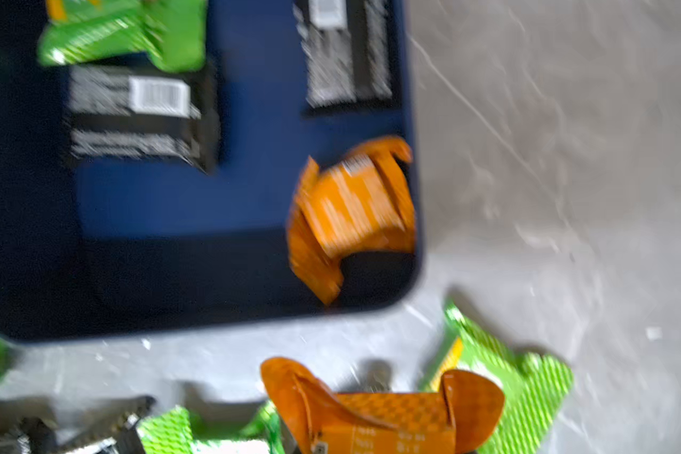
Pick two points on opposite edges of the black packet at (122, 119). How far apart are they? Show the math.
True size ~ 7.8 cm
Edges: (66, 121), (219, 116)
Apparent size = sqrt((219 - 66)**2 + (121 - 116)**2) = 153 px
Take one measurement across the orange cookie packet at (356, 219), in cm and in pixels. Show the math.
True size ~ 6.3 cm
Edges: (289, 223), (415, 217)
Apparent size = sqrt((415 - 289)**2 + (223 - 217)**2) = 126 px
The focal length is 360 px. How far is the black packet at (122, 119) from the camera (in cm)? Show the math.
Distance from the camera = focal length * true size / apparent size = 360 * 7.8 / 153 = 18.4 cm
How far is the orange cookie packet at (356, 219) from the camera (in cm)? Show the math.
Distance from the camera = focal length * true size / apparent size = 360 * 6.3 / 126 = 18.0 cm
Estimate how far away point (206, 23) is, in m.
0.197
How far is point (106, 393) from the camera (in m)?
0.210
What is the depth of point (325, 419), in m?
0.077
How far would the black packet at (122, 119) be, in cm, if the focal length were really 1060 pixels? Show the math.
Distance from the camera = focal length * true size / apparent size = 1060 * 7.8 / 153 = 54.0 cm
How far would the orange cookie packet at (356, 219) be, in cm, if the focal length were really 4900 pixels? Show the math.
Distance from the camera = focal length * true size / apparent size = 4900 * 6.3 / 126 = 245.0 cm
